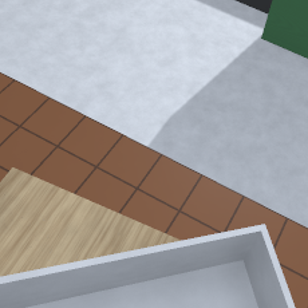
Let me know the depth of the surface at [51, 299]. 36.3cm
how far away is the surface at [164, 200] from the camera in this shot 43.4cm
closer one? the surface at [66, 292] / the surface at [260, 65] The surface at [66, 292]
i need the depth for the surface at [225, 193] 43.9cm
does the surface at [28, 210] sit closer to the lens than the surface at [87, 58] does Yes
